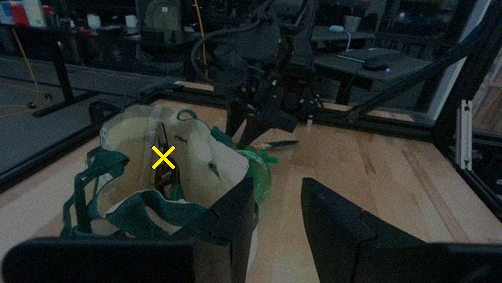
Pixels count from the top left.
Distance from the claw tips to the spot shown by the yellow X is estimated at 0.22 meters.
